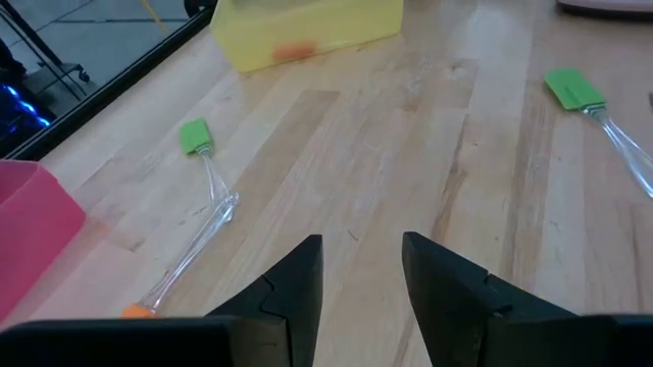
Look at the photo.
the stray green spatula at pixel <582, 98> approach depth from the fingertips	21.0cm.
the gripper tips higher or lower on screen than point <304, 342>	Higher.
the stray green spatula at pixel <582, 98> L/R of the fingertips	Right.
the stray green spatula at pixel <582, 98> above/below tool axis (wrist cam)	3.0cm up.
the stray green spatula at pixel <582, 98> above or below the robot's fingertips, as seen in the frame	Above.
